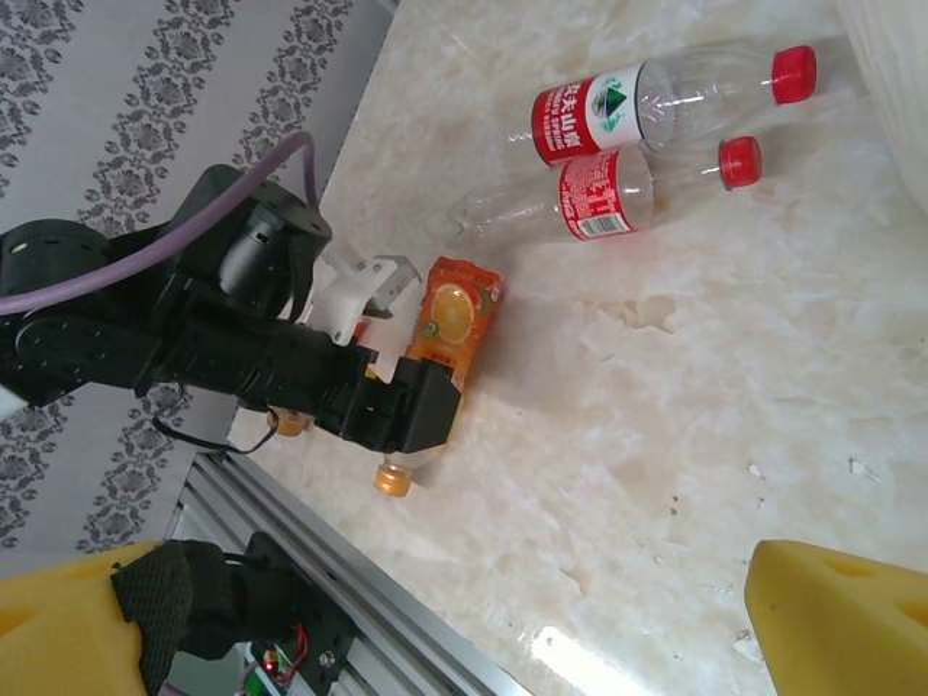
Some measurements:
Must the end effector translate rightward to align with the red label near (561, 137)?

yes

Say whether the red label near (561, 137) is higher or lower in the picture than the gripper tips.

higher

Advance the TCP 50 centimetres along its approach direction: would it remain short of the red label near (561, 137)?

no

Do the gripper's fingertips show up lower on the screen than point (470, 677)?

no

